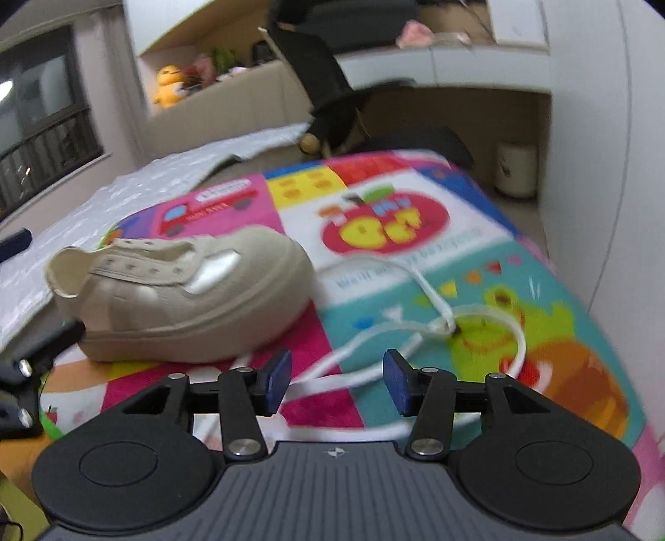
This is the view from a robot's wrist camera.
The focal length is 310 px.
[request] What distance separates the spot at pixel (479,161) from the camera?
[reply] 150.8 centimeters
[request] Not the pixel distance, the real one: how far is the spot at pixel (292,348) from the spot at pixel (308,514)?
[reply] 16.5 centimeters
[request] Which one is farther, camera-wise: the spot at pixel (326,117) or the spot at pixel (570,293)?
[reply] the spot at pixel (326,117)
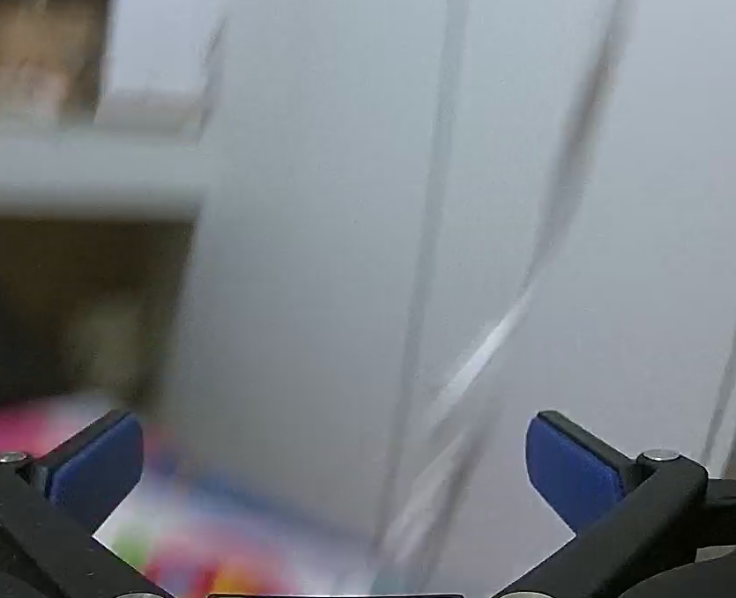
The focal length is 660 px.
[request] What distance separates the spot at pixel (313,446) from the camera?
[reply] 100.7 centimeters
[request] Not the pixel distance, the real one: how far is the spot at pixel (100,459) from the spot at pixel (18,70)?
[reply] 181.2 centimeters
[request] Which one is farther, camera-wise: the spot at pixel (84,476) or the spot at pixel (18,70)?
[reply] the spot at pixel (18,70)
